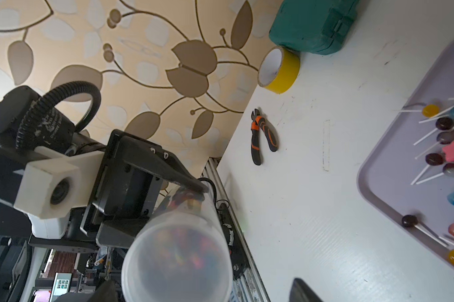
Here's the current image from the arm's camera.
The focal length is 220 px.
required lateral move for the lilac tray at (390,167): right
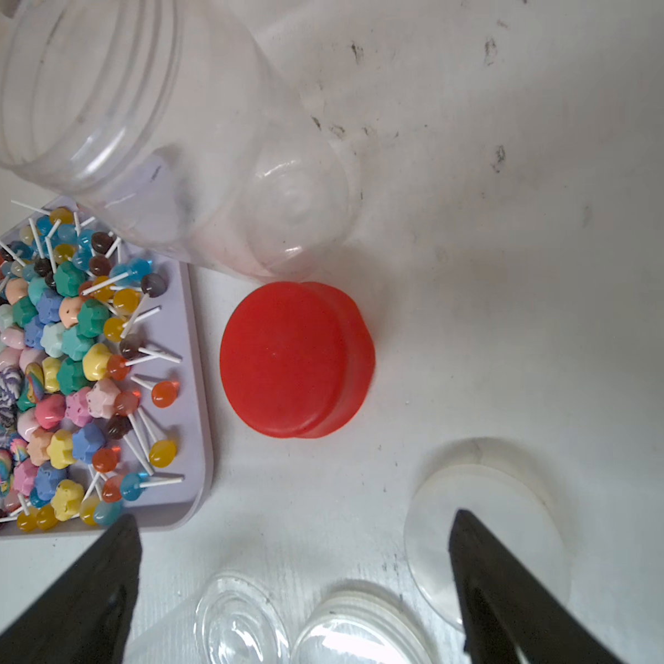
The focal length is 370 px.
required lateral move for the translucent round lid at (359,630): right
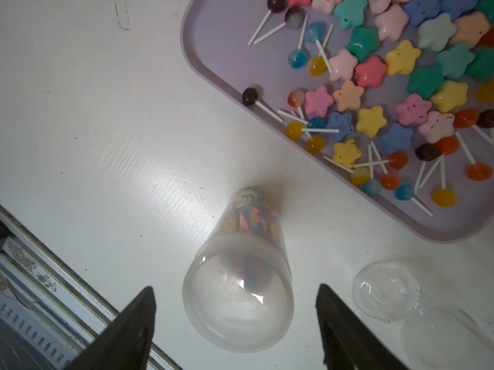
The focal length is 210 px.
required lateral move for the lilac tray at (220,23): left
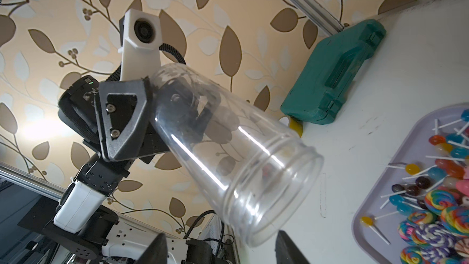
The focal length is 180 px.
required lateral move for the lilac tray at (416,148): right
